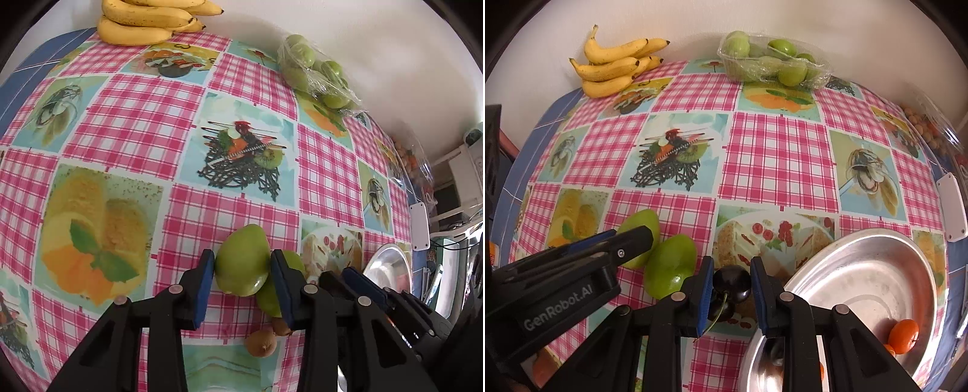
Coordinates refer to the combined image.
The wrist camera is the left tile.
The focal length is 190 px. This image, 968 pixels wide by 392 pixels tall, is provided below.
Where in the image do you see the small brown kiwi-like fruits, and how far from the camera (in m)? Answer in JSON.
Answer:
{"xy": [262, 343], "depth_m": 0.115}

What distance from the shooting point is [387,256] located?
20.5cm

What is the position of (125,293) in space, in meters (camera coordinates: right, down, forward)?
(-0.087, 0.065, 0.109)

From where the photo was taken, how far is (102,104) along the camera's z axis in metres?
0.135

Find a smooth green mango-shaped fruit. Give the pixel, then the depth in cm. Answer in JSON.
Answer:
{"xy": [242, 262], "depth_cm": 11.7}

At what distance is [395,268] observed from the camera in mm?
218

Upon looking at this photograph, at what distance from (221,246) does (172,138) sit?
0.354 ft

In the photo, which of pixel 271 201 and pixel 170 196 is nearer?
pixel 170 196

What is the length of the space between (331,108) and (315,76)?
90mm

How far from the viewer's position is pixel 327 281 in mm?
131

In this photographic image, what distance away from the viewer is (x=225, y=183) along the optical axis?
0.163 metres

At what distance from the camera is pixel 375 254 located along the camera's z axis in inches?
6.74

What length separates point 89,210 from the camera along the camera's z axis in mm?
114

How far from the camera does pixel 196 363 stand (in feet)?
0.360

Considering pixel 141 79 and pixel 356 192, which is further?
pixel 356 192

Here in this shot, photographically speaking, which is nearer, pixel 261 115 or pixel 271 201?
pixel 271 201

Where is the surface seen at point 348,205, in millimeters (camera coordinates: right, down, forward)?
(145, -3, 219)

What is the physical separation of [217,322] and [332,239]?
0.151 meters

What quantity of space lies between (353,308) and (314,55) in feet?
1.063
